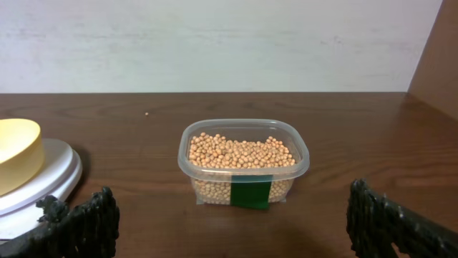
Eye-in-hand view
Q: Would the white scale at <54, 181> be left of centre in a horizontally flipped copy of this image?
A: No
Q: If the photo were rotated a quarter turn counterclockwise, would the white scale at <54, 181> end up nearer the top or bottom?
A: Bottom
